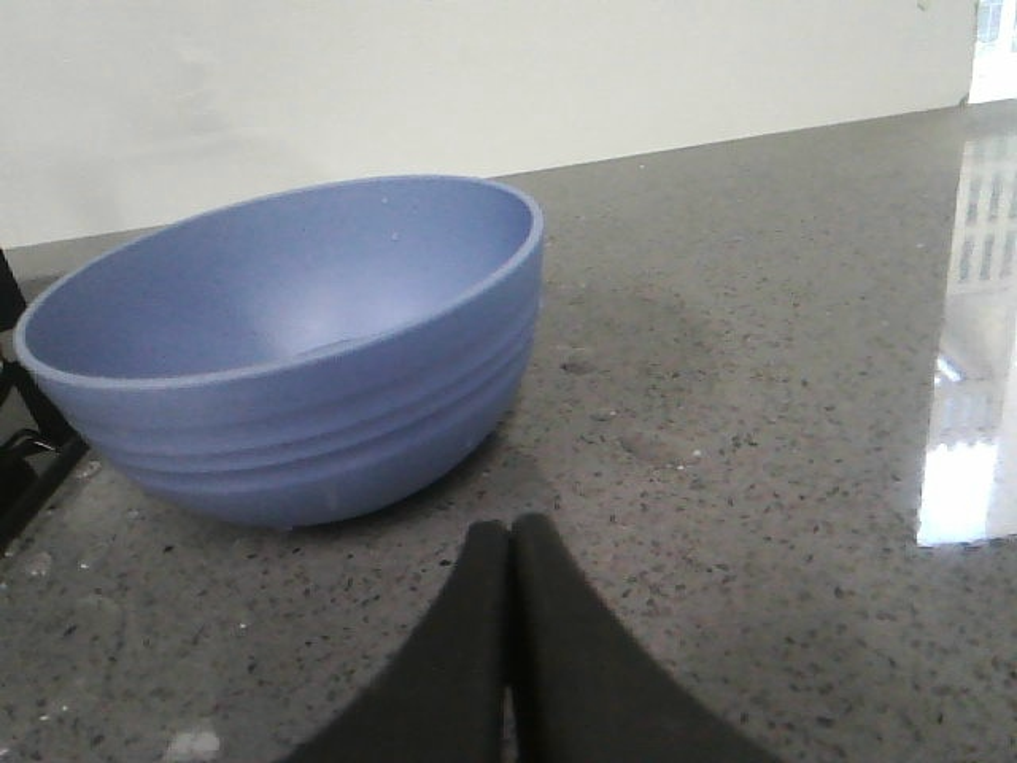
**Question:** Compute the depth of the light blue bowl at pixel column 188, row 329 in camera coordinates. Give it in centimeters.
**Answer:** Somewhere near 27.6 cm.

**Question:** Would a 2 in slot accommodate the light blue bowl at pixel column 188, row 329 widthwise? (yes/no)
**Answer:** no

